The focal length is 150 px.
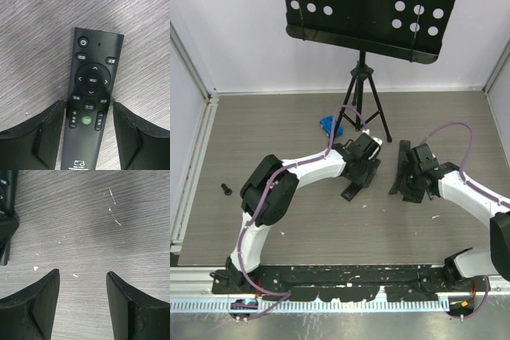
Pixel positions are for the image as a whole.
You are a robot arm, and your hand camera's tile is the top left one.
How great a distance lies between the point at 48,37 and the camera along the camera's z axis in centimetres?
12.9

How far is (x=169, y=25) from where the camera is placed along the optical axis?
0.417ft

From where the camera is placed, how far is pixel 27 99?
0.492ft

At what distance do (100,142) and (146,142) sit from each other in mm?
97

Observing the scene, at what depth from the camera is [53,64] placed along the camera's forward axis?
13.8 cm

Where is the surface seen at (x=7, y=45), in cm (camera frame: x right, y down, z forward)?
(-6.5, -3.3, 13.1)

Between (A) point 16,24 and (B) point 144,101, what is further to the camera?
(B) point 144,101

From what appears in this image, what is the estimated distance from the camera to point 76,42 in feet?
0.388

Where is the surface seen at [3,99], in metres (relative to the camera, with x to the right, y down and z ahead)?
(-0.078, 0.013, 0.149)

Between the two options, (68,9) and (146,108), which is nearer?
(68,9)

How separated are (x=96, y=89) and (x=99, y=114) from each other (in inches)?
0.97

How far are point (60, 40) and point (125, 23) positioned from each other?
5.6 centimetres

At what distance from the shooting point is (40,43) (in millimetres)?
131

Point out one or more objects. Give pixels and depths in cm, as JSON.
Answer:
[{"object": "green button", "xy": [86, 120], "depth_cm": 14.1}]

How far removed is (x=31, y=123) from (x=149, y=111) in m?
0.121

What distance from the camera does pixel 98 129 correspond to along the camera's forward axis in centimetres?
14.5

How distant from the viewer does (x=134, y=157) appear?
8.0cm
